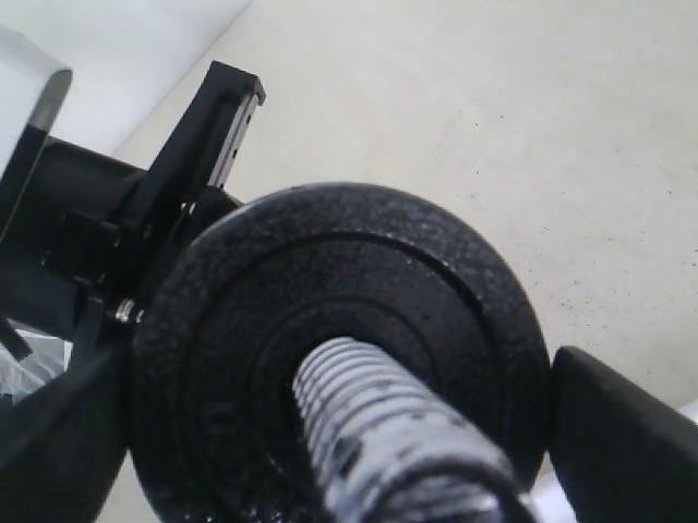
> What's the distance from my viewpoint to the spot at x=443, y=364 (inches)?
Roughly 4.0 in from the viewpoint.
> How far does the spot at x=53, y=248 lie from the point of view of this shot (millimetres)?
Its depth is about 178 mm.
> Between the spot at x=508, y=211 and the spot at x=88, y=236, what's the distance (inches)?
Roughly 9.7 in in a straight line.
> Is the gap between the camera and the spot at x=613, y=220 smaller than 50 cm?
yes
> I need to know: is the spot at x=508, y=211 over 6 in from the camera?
yes
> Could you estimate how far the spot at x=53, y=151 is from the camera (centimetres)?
I'd say 19.1 cm.
